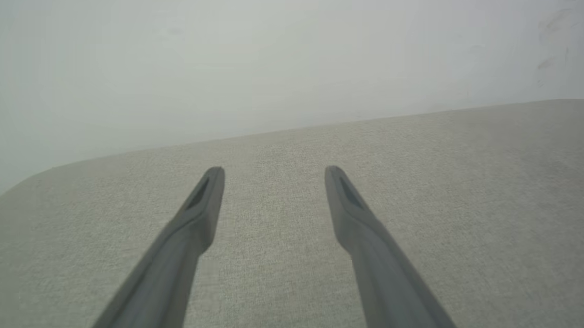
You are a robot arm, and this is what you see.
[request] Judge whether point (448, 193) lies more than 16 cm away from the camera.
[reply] Yes.
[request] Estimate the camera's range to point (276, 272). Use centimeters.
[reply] 20
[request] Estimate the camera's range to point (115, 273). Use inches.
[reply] 8
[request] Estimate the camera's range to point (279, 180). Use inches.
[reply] 12
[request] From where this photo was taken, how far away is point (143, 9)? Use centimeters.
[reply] 44
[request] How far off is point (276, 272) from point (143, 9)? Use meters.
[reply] 0.51
